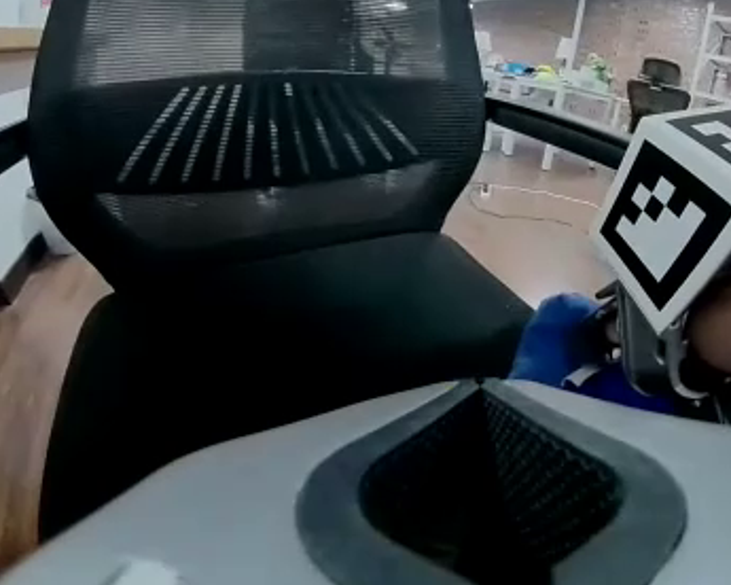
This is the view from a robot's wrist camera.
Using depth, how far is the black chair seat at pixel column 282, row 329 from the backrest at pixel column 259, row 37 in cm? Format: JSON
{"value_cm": 29.8}
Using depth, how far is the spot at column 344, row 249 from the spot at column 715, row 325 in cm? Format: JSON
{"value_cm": 40.5}
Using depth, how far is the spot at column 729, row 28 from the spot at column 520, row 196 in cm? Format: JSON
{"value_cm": 347.5}
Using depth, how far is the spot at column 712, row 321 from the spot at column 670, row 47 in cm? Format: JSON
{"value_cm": 491.7}
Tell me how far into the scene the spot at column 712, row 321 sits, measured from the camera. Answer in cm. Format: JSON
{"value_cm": 7.3}
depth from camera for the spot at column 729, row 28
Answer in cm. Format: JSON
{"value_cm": 113.3}
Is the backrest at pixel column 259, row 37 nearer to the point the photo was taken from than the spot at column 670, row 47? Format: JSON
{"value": true}
